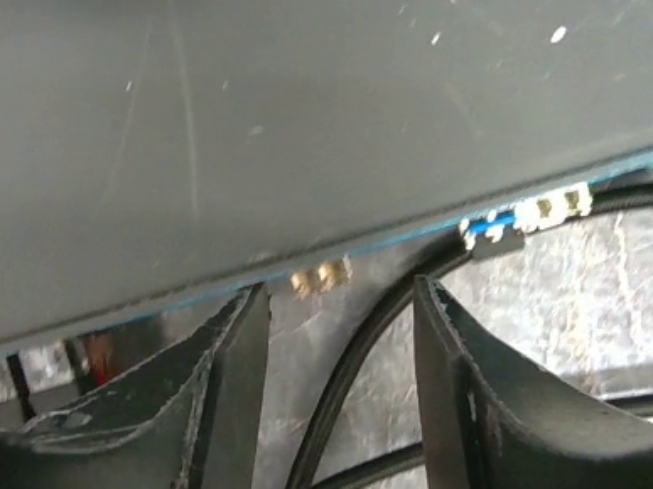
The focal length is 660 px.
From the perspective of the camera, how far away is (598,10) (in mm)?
128

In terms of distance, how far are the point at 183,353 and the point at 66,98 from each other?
70 millimetres

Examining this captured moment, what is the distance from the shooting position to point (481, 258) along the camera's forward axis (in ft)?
0.481

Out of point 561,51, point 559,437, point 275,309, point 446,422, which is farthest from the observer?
point 275,309

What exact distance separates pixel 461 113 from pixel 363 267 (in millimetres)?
59

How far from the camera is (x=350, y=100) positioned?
134 mm

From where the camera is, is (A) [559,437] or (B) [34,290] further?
(B) [34,290]

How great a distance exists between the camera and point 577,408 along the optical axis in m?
0.080

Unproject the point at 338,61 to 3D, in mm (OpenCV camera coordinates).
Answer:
(2, -38, 134)

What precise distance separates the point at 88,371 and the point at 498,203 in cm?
10.5

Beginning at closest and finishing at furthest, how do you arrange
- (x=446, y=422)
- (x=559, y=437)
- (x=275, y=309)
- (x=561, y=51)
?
1. (x=559, y=437)
2. (x=446, y=422)
3. (x=561, y=51)
4. (x=275, y=309)

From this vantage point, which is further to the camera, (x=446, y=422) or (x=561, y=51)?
(x=561, y=51)

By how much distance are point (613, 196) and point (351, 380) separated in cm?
8.2

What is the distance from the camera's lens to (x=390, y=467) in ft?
0.549

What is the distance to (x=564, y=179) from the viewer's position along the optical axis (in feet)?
0.426

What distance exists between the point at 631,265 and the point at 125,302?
0.410ft

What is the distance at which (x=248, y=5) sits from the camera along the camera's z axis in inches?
5.34

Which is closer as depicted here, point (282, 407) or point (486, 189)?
point (486, 189)

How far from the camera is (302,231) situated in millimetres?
136

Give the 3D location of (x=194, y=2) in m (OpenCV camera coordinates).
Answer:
(-0.028, -0.051, 0.137)

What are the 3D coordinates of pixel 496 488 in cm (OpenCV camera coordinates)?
(1.8, 2.6, 7.1)

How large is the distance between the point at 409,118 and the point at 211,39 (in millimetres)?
44

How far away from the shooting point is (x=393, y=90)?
0.133 meters
